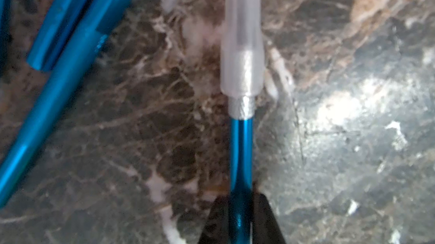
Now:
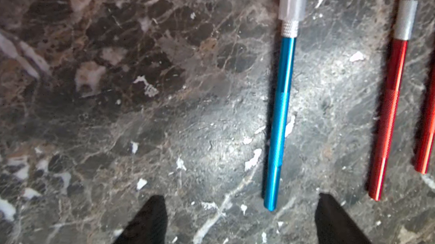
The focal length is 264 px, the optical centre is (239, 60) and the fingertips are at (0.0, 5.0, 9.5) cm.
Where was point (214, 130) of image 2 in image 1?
out of view
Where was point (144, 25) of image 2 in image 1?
[428, 56]
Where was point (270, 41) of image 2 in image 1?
out of view
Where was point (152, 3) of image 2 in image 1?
out of view
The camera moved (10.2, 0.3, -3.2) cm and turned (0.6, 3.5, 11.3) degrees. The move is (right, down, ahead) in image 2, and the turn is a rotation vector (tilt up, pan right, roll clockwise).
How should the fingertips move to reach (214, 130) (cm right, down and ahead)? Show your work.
Same point in image 1: out of view, so can't triangulate
Depth by eye ≈ 14.2 cm
Right of the camera ≈ -1.3 cm
Down from the camera ≈ 3.6 cm
Offset = (right, down, depth) − fingertips = (-1.3, 3.6, 14.2) − (0.0, 5.0, 9.5) = (-1.3, -1.4, 4.7) cm
Is that point where the fingertips would close? no
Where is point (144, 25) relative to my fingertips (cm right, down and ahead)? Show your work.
Same point in image 1: (428, 56)
Lens distortion: small
Corrected for the turn = (428, 56) rotated by (-0.6, -3.5, -11.3) degrees = (401, 25)
Parallax in x = 401 − 144 = 257 px
Pixels from centre = 401 − 239 = 162 px
Depth = (focal length × move right − pixels from centre × move ahead) ÷ parallax = (264 × 10.2 − 162 × (-3.2)) ÷ 257 = (2692.8 − (-518.4)) ÷ 257 = 3211.2 ÷ 257 = 12.5 cm
Right of the camera ≈ -4.5 cm
Down from the camera ≈ -1.5 cm
Offset = (right, down, depth) − fingertips = (-4.5, -1.5, 12.5) − (0.0, 5.0, 9.5) = (-4.5, -6.5, 3.0) cm
Is that point where the fingertips would close? no
